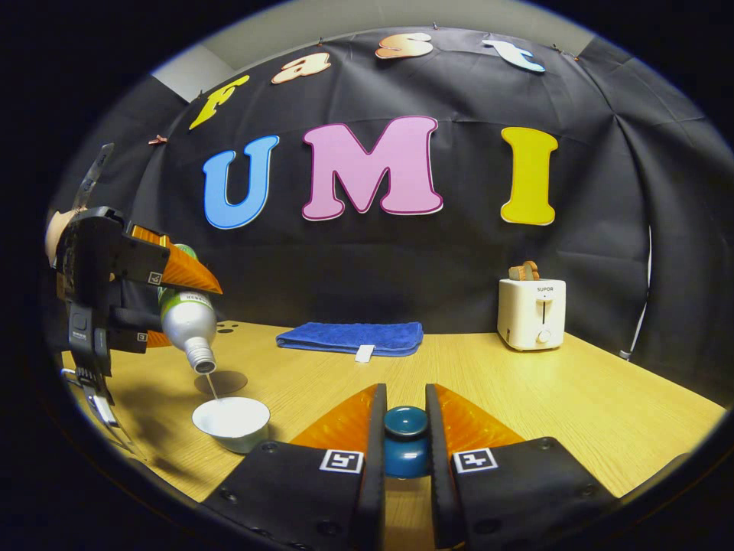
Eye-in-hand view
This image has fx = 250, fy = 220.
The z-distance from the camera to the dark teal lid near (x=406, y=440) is 88 mm.
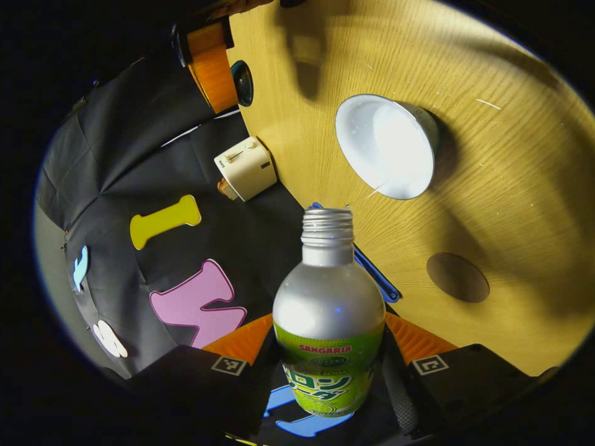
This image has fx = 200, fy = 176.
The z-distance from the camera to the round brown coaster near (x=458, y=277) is 197 mm.
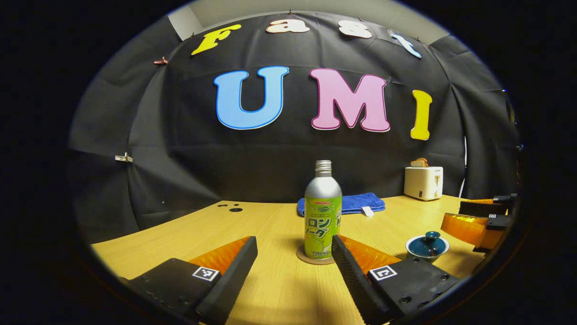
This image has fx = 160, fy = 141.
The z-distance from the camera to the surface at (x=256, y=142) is 608 mm.
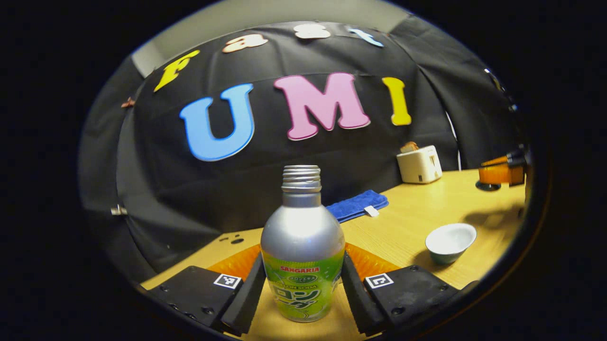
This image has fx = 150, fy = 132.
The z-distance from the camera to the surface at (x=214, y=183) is 537 mm.
